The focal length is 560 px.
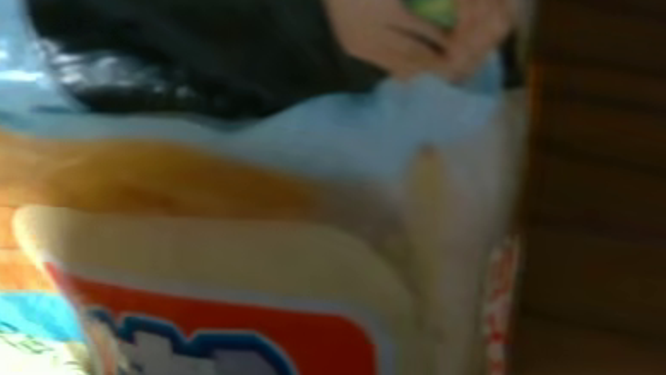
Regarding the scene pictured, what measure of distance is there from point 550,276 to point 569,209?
1.2 cm

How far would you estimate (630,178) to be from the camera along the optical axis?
0.094 meters

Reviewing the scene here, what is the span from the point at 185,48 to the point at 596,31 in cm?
6.0

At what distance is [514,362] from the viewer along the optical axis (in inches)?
4.07

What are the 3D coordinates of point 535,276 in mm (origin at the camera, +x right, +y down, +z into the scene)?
(33, 15, 98)

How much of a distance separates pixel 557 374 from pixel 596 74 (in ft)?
0.172

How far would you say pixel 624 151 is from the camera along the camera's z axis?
9.3 cm

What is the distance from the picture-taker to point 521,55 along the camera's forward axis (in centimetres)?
8.3

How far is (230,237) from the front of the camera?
0.058m

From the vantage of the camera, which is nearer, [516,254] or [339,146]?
[339,146]

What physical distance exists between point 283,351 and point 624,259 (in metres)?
0.066

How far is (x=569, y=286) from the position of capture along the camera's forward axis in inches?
3.91

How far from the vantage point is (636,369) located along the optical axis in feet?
0.342

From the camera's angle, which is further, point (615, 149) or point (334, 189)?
point (615, 149)

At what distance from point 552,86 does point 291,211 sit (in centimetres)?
5.1

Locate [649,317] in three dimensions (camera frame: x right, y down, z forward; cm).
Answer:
(5.3, 2.2, 10.1)

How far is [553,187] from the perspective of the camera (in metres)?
0.094

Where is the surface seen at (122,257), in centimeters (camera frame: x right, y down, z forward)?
(-2.4, 0.8, 5.9)

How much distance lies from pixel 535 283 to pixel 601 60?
37 mm

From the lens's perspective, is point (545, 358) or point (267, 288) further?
point (545, 358)

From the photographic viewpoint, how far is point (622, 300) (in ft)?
0.328
